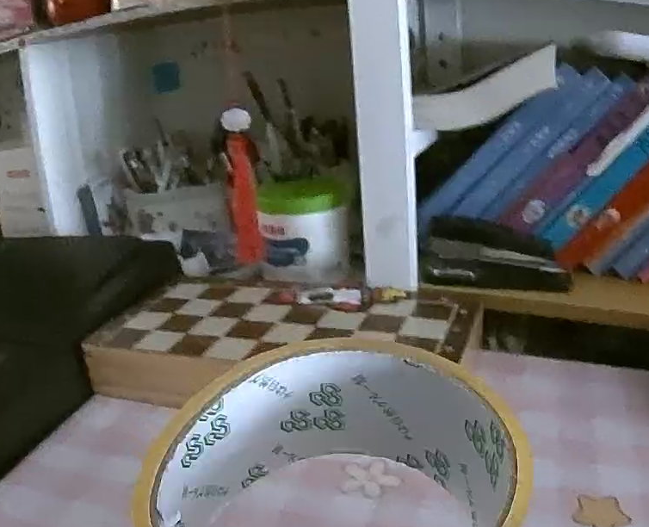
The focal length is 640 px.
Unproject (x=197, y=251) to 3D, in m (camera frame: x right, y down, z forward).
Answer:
(-0.138, -0.015, 0.694)

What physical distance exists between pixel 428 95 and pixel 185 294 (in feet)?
0.866

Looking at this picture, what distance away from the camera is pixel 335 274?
2.022ft

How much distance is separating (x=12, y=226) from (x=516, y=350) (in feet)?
2.105

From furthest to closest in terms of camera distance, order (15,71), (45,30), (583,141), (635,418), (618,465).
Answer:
(15,71) → (45,30) → (583,141) → (635,418) → (618,465)

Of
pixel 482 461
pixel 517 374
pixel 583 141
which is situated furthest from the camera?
pixel 583 141

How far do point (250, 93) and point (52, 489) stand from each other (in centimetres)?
56.7

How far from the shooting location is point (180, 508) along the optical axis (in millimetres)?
121

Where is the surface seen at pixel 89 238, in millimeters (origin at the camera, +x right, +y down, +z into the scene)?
(-245, -33, 647)

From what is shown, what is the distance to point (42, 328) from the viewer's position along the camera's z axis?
509mm

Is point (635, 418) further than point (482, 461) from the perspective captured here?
Yes

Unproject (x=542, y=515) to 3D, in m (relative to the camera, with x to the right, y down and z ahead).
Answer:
(0.124, 0.138, 0.326)

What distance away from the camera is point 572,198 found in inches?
21.02

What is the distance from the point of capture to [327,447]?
0.499 ft

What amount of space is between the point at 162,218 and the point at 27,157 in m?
0.201

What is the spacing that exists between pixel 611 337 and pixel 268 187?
0.368 meters

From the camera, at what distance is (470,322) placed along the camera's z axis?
461 mm

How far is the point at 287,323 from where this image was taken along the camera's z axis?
476mm

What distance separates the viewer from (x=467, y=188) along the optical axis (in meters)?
0.569

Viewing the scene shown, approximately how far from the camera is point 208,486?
0.134 m

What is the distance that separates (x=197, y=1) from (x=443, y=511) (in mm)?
448

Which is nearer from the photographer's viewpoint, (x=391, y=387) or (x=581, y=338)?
(x=391, y=387)

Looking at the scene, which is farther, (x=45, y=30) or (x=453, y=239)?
(x=45, y=30)
